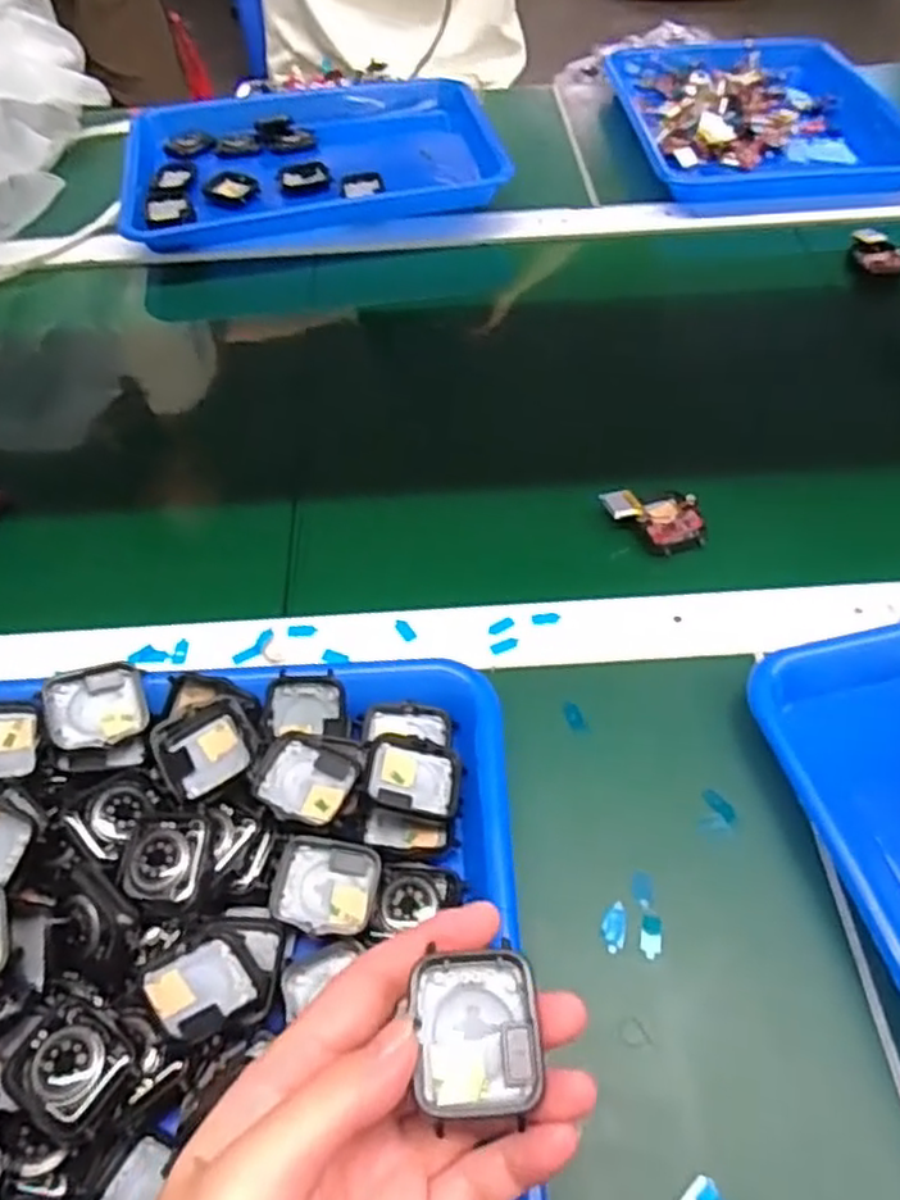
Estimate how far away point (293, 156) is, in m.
0.761
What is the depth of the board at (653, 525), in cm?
50.1
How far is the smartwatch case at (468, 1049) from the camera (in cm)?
24.7
